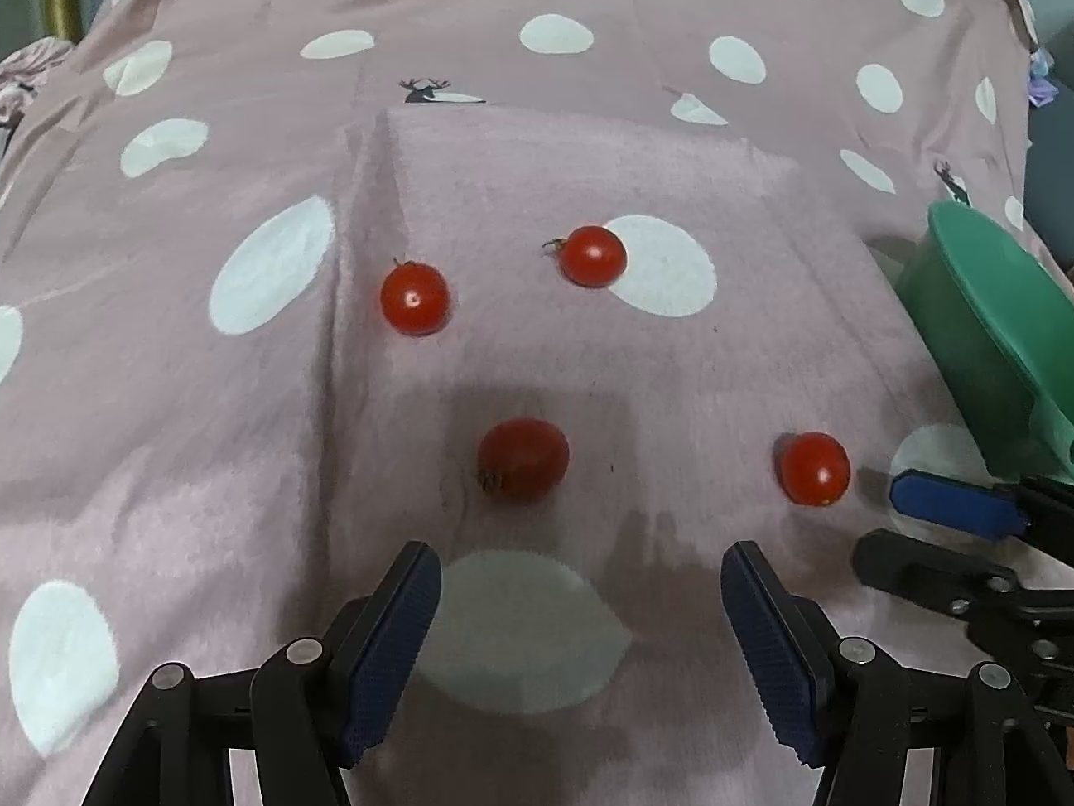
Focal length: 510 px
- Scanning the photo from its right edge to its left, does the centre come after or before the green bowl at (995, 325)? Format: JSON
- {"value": "after"}
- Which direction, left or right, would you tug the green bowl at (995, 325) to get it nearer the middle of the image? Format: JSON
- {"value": "left"}
